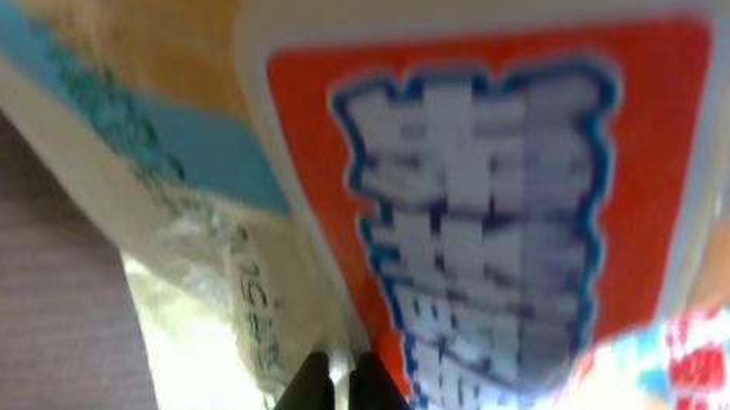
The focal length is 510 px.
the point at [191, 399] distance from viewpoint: 11.2 centimeters.
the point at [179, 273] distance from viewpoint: 9.8 centimeters.
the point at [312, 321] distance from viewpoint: 9.3 centimeters.
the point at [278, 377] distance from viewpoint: 10.1 centimeters.
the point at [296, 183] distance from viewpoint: 8.3 centimeters.
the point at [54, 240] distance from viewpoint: 9.6 centimeters.
